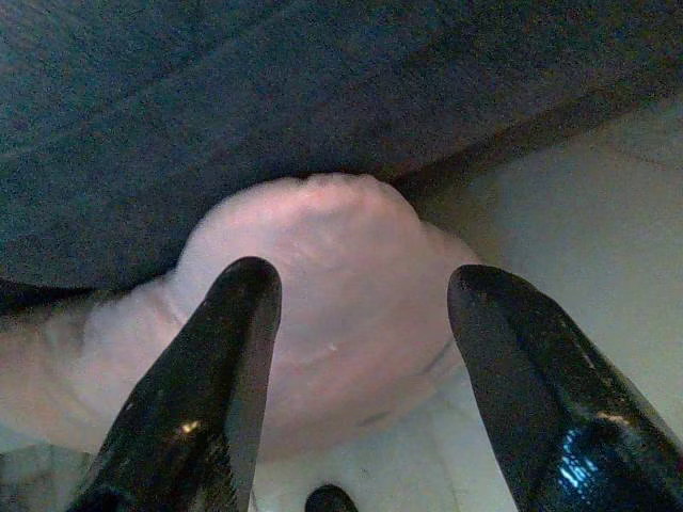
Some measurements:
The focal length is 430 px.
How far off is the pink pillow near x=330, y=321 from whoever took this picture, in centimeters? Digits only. 24
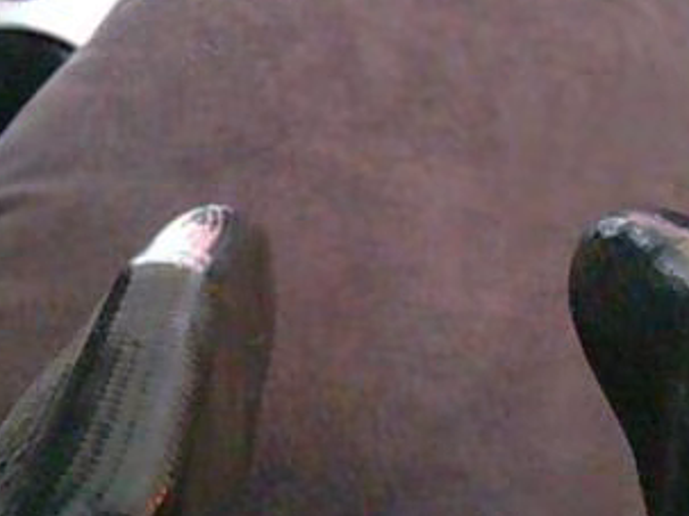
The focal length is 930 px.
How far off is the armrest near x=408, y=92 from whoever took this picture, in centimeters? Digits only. 27
